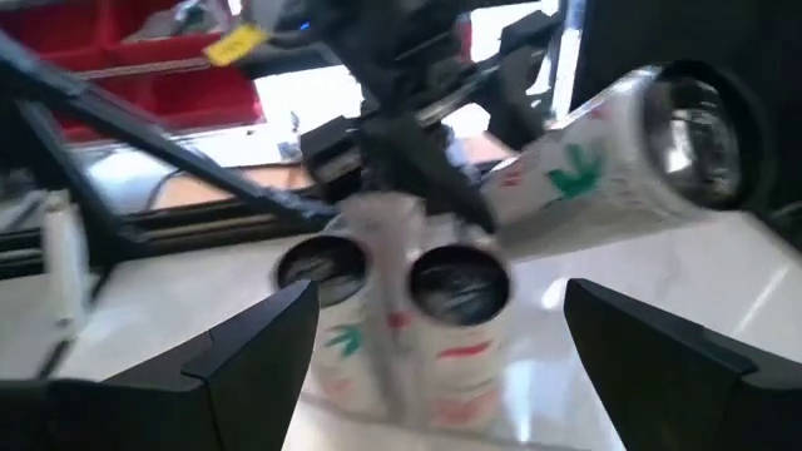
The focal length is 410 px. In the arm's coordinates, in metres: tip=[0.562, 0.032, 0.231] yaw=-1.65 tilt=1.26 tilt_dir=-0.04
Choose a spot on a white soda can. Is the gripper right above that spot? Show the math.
White soda can: at (327, 261)
Spot straight below the gripper: below the picture
Offset right in the picture ≈ -0.065 m
Offset up in the picture ≈ 0.094 m
Picture right, in the arm's axes = (cos(yaw), sin(yaw)) = (cos(-1.65), sin(-1.65)) = (-0.079, -0.997)
Picture up, in the arm's axes = (-sin(yaw), cos(yaw)) = (0.997, -0.079)
Move = offset right × picture right + offset up × picture up = -0.065 × (-0.079, -0.997) + 0.094 × (0.997, -0.079) = (0.099, 0.057) m
Target = tip + move = (0.562, 0.032) + (0.099, 0.057) = (0.661, 0.089) m
Length of the move = √(0.099² + 0.057²) = 0.114 m
Lined up (within 0.02 m)? 0.114 ≥ 0.02, so no
